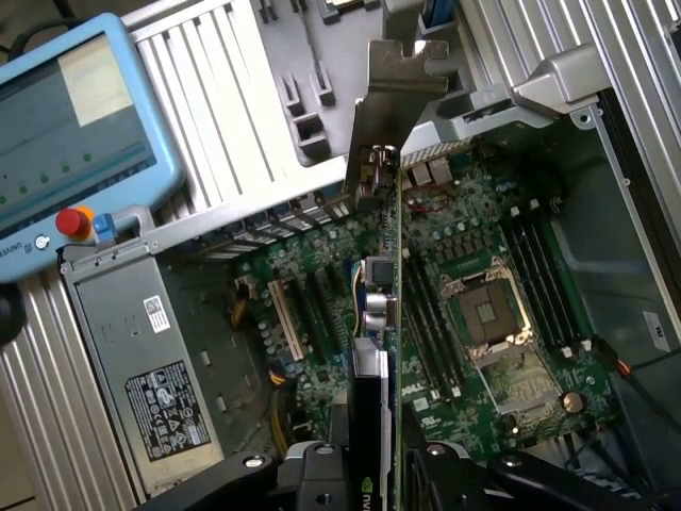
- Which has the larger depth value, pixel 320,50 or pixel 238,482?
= pixel 320,50
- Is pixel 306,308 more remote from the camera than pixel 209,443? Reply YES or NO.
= YES
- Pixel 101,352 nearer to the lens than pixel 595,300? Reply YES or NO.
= YES
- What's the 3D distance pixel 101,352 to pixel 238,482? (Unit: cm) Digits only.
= 27.4
